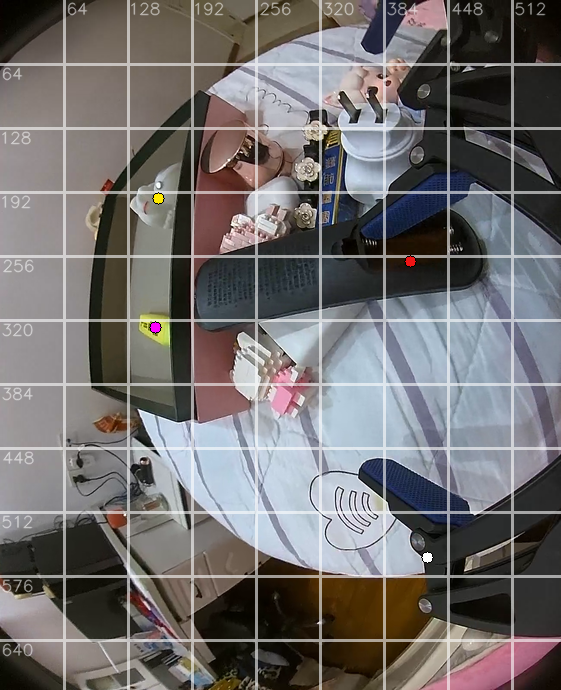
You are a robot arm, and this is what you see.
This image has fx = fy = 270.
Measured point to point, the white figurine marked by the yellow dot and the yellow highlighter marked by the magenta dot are 12.4 centimetres apart.
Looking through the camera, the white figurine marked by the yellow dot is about 19.7 centimetres away.
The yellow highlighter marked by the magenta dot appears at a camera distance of 23.2 centimetres.
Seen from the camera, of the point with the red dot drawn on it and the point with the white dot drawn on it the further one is the point with the red dot drawn on it.
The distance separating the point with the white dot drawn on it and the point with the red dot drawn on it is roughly 11.0 centimetres.
